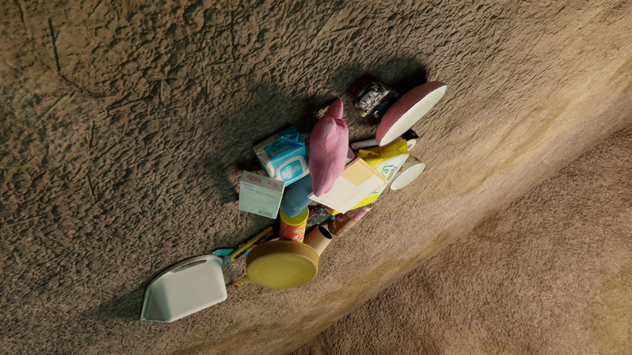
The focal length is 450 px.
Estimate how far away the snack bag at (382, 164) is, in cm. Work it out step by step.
Edge pixels: (405, 140), (350, 209)
True size across the line of sight ≈ 22.4 cm
Size in pixels = sqrt((405 - 350)^2 + (209 - 140)^2) = 88 px
Distance from the camera = focal length * true size / size in pixels = 450 * 22.4 / 88 = 114.5 cm
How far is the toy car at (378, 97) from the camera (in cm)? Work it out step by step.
Edge pixels: (359, 115), (389, 86)
True size across the line of sight ≈ 8.2 cm
Size in pixels = sqrt((389 - 359)^2 + (115 - 86)^2) = 42 px
Distance from the camera = focal length * true size / size in pixels = 450 * 8.2 / 42 = 87.9 cm
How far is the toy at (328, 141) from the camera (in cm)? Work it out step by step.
Edge pixels: (329, 105), (329, 190)
True size across the line of sight ≈ 16.5 cm
Size in pixels = 190 - 105 = 85 px
Distance from the camera = focal length * true size / size in pixels = 450 * 16.5 / 85 = 87.4 cm
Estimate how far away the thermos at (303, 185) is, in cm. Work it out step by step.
Edge pixels: (349, 147), (283, 213)
True size across the line of sight ≈ 21.1 cm
Size in pixels = sqrt((349 - 283)^2 + (213 - 147)^2) = 93 px
Distance from the camera = focal length * true size / size in pixels = 450 * 21.1 / 93 = 102.1 cm
